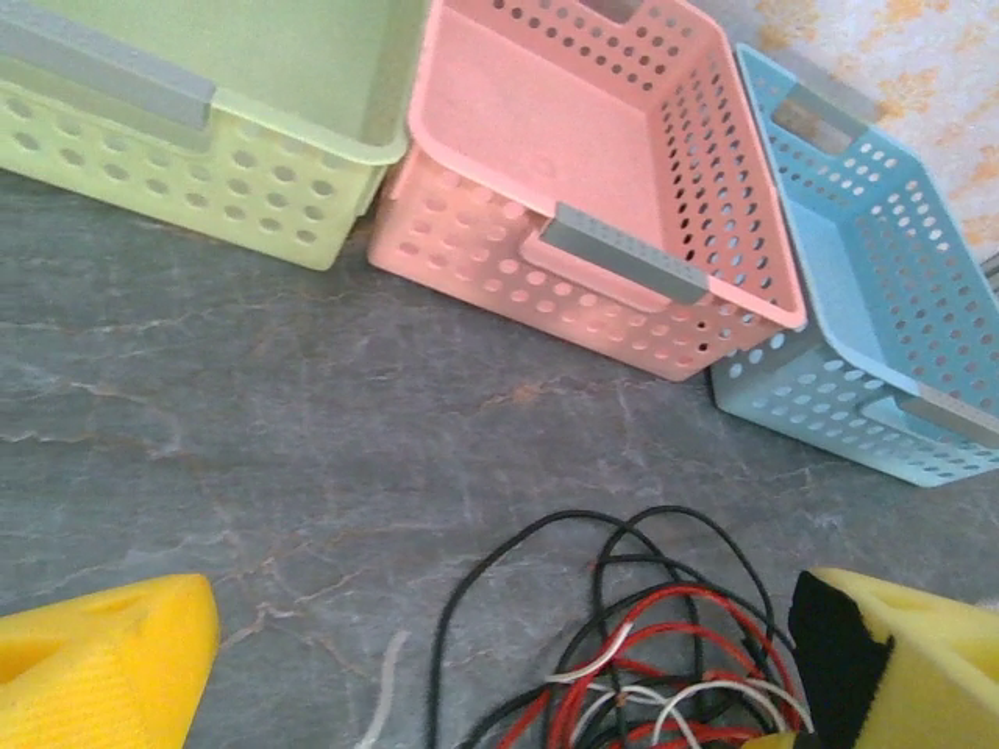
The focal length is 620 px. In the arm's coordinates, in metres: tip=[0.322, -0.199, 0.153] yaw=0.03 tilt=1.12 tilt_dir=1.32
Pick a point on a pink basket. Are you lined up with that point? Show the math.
Pink basket: at (469, 250)
Where the gripper would land if it went straight down: (292, 697)
Offset right in the picture ≈ 0.037 m
Offset up in the picture ≈ 0.175 m
Picture right, in the arm's axes = (cos(yaw), sin(yaw)) = (cos(0.03), sin(0.03)) = (1.000, 0.030)
Picture up, in the arm's axes = (-sin(yaw), cos(yaw)) = (-0.030, 1.000)
Move = offset right × picture right + offset up × picture up = 0.037 × (1.000, 0.030) + 0.175 × (-0.030, 1.000) = (0.032, 0.176) m
Target = tip + move = (0.322, -0.199) + (0.032, 0.176) = (0.354, -0.023) m
Distance to move = √(0.032² + 0.176²) = 0.179 m
Lined up (within 0.02 m)? 0.179 ≥ 0.02, so no
